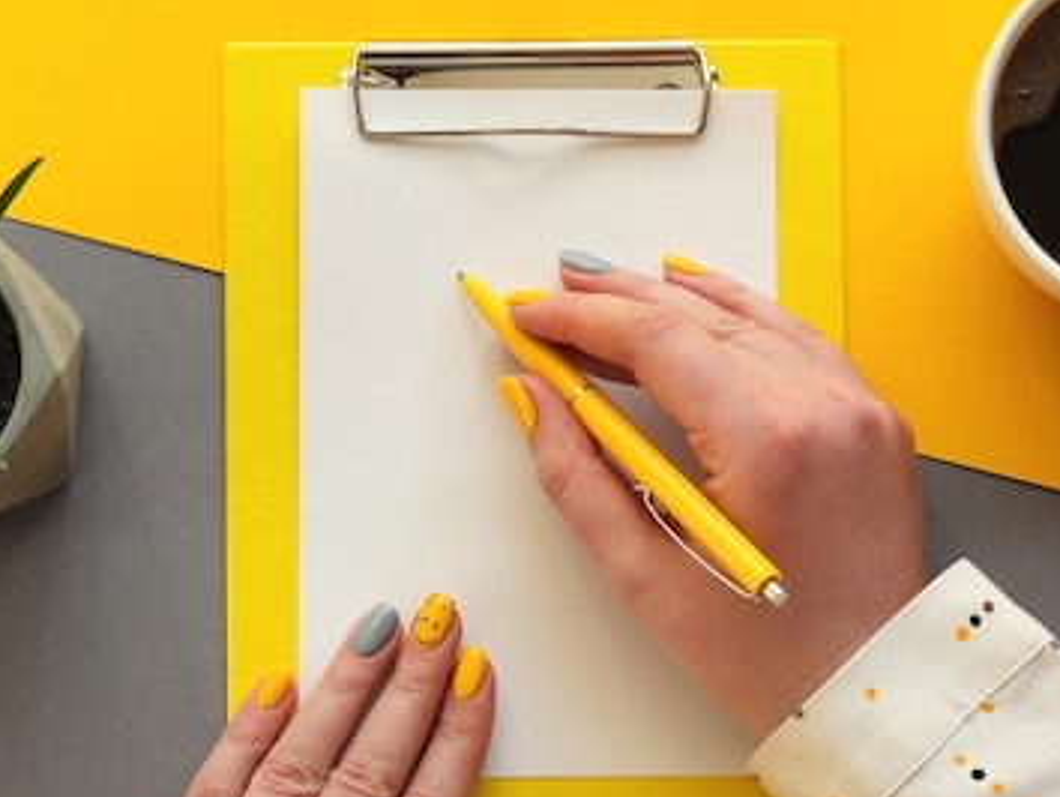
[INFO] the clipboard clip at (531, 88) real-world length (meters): 0.115
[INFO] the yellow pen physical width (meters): 0.011
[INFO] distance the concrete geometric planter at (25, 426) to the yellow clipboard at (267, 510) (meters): 0.081
